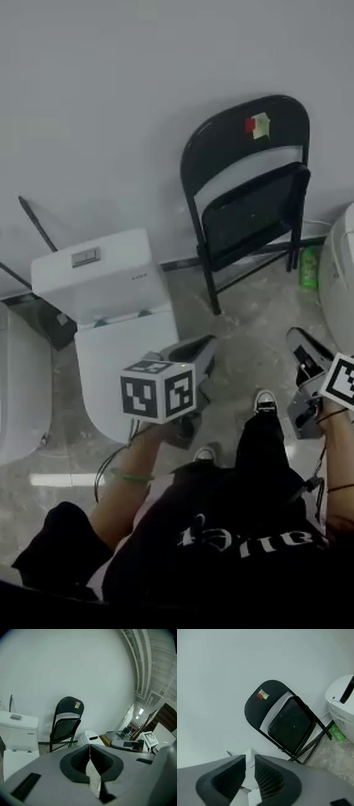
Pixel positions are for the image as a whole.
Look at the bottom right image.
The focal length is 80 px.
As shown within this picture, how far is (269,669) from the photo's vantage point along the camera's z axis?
65.3cm

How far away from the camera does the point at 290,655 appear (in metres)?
0.634

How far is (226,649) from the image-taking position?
1.745 ft

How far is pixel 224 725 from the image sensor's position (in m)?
0.747

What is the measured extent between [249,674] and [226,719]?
480mm

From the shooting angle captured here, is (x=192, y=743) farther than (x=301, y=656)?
Yes

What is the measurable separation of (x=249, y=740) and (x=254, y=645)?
3.068 feet

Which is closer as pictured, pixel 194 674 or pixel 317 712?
pixel 194 674

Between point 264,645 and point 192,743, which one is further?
point 192,743

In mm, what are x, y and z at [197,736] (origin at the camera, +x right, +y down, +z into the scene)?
(-807, 237, 737)

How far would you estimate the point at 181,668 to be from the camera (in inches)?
18.95

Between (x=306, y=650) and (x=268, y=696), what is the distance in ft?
2.004

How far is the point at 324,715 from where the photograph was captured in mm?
878

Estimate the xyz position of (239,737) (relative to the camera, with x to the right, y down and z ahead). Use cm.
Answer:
(-27.6, 21.6, 81.4)

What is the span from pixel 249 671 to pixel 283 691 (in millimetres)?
342

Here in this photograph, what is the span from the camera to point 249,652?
1.896 ft

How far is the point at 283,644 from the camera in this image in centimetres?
59.1
